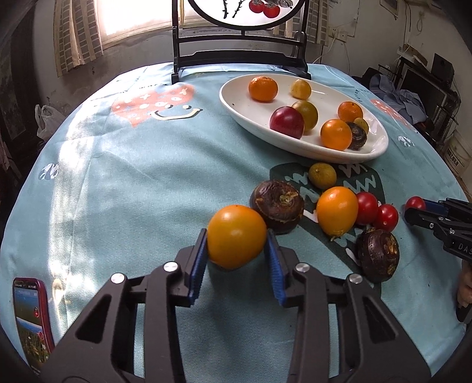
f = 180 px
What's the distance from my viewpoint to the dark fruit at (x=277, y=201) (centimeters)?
12.9cm
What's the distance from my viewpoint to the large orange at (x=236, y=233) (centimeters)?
9.9cm
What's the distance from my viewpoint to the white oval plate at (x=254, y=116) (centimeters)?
23.5cm
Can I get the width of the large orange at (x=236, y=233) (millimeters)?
35mm
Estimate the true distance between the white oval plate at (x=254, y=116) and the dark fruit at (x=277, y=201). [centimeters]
15.1cm
